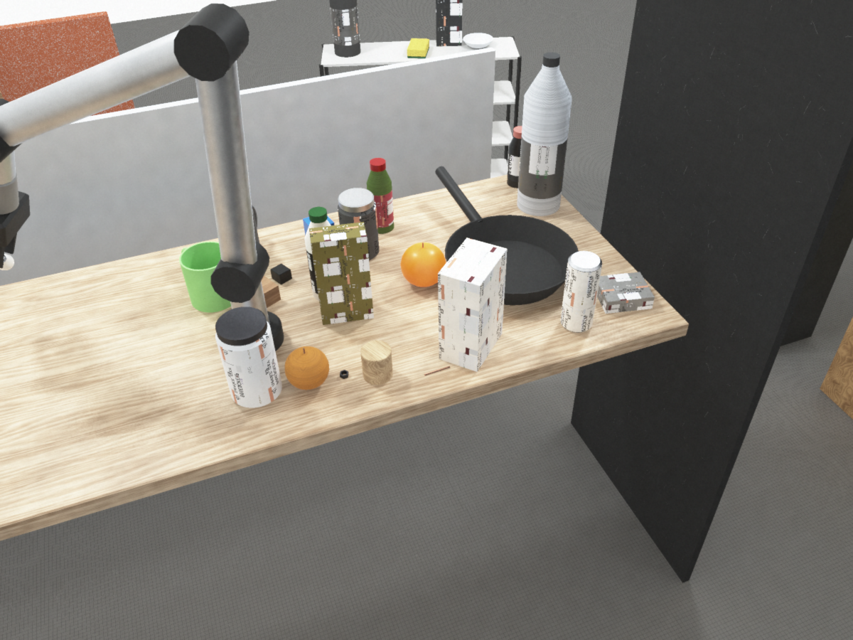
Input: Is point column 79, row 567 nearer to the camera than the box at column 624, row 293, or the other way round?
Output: The box at column 624, row 293.
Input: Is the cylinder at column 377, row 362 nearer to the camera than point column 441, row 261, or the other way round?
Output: The cylinder at column 377, row 362.
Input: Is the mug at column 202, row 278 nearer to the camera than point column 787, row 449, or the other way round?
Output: The mug at column 202, row 278.
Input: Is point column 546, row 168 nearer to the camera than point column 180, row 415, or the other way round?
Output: Point column 180, row 415.
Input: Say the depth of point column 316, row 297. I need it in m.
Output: 1.3 meters.
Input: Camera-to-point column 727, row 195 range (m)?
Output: 1.4 meters.
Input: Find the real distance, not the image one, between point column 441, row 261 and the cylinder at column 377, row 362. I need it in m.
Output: 0.3 meters.
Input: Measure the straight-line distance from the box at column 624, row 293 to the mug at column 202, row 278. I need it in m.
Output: 0.7 meters.
